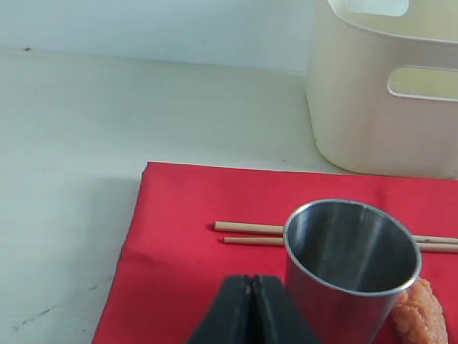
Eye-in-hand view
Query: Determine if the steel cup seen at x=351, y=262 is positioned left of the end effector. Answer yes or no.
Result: no
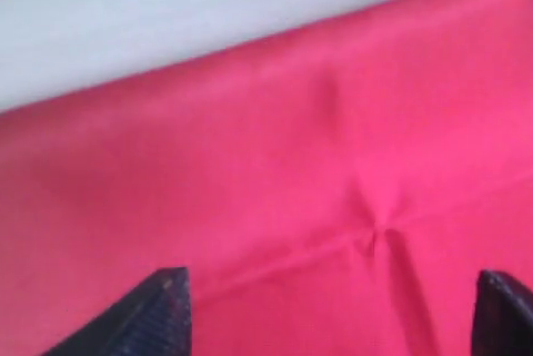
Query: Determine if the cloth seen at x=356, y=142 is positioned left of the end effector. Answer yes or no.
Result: no
